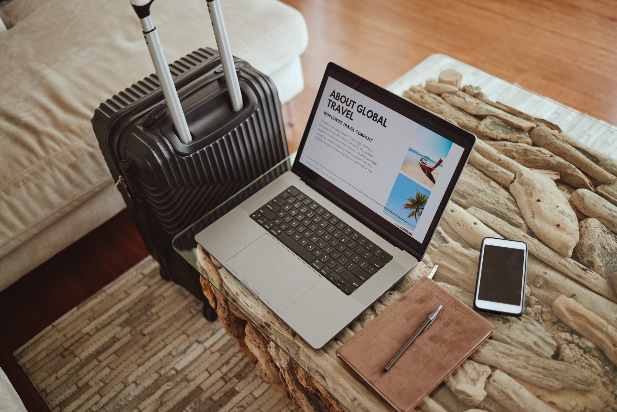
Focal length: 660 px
the laptop located at column 343, row 208 z distance from camera: 119 centimetres
the driftwood log located at column 543, row 162 vs the silver pen farther: the driftwood log
depth at the ribbed suitcase shell: 122 centimetres
